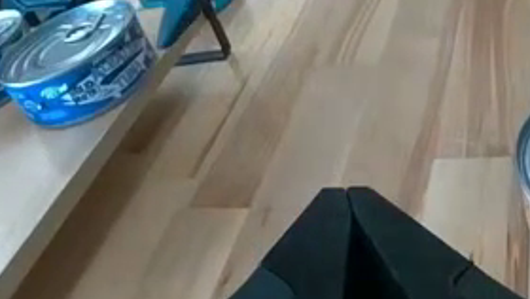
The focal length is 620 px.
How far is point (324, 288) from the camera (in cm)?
6.8
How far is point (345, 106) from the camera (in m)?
0.35
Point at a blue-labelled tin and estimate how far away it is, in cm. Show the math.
Position in the image: (74, 69)
Endpoints: (13, 98), (143, 32)
Apparent size = √((143 − 13)² + (98 − 32)²) = 146 px
Real size ≈ 7.9 cm
Distance from the camera = focal length × real size / apparent size = 620 × 7.9 / 146 = 33.5 cm
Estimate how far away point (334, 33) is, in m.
0.41
